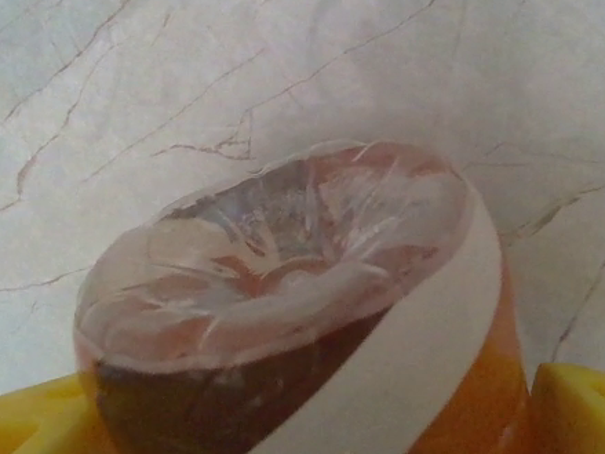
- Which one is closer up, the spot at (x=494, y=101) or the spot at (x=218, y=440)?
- I'd say the spot at (x=218, y=440).
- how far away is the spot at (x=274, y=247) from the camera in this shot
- Close to 90 mm.
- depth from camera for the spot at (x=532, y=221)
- It's roughly 101 mm from the lens.
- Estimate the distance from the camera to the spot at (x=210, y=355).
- Somewhere near 67 mm.
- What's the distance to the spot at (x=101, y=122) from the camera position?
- The spot at (x=101, y=122) sits about 116 mm away.
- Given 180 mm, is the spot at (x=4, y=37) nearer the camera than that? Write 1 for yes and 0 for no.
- 1
